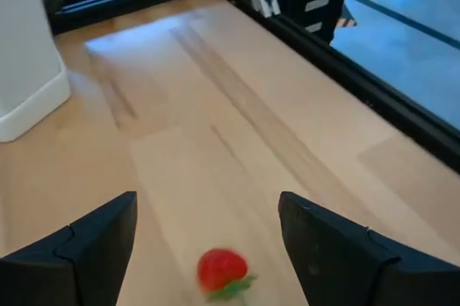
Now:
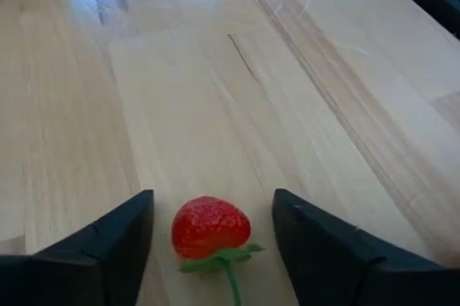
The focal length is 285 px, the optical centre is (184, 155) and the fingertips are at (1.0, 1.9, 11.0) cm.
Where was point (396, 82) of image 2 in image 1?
[329, 140]
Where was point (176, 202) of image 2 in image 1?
[195, 254]
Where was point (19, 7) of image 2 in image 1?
[57, 126]
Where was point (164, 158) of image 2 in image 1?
[181, 221]
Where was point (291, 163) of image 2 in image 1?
[268, 212]
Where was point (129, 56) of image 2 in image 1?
[143, 151]
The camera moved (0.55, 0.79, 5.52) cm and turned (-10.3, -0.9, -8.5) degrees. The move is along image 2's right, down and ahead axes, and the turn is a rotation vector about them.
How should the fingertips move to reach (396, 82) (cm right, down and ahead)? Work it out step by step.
Match in image 1: (329, 140)
Lens distortion: small
With the camera's turn undone = (329, 140) rotated by (10.3, 0.9, 8.5) degrees = (342, 110)
Disparity in x = 342 - 396 = -54 px
Pixels from centre = 342 - 184 = 158 px
Depth = (focal length · move right - pixels from centre · move ahead) / disparity = (285 · 0.55 - 158 · 5.52) / (-54) = (156.75 - 872.16) / (-54) = -715.41 / (-54) = 13.2 cm
Right of the camera ≈ 10.0 cm
Down from the camera ≈ -3.4 cm
From the fingertips = (right, down, depth) - fingertips = (10.0, -3.4, 13.2) - (1.0, 1.9, 11.0) = (9.0, -5.3, 2.2) cm
If I closed now, would that point be between the fingertips? no
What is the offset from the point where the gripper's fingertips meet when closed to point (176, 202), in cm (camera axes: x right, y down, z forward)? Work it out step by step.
Match in image 1: (195, 254)
Lens distortion: small
With the camera's turn undone = (195, 254) rotated by (10.3, 0.9, 8.5) degrees = (188, 200)
Disparity in x = 188 - 176 = 12 px
Pixels from centre = 188 - 184 = 4 px
Depth = (focal length · move right - pixels from centre · move ahead) / disparity = (285 · 0.55 - 4 · 5.52) / 12 = (156.75 - 22.08) / 12 = 134.67 / 12 = 11.2 cm
Right of the camera = (x - centre x) · depth / focal length = (176 - 184) · 11.2 / 285 = -0.3 cm
Down from the camera = (y - centre y) · depth / focal length = (202 - 155) · 11.2 / 285 = 1.8 cm
From the fingertips = (right, down, depth) - fingertips = (-0.3, 1.8, 11.2) - (1.0, 1.9, 11.0) = (-1.3, -0.1, 0.2) cm
If I closed now, would that point be between the fingertips? yes
